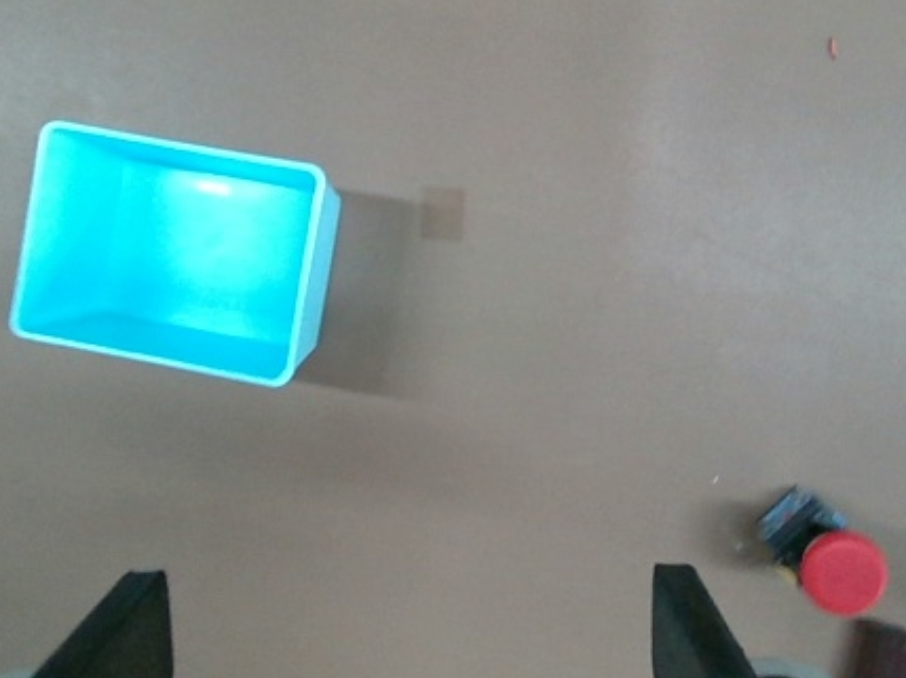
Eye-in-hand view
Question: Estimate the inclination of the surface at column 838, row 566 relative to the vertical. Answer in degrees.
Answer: 87°

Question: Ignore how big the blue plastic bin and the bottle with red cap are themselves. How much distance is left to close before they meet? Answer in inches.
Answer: 10.0 inches

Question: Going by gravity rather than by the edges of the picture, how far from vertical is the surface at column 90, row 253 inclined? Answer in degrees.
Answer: 7°

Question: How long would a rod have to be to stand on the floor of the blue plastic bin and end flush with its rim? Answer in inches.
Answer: 2.7 inches

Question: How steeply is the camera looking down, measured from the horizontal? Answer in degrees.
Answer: 83°

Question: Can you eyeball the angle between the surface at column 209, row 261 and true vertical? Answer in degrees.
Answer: 89°

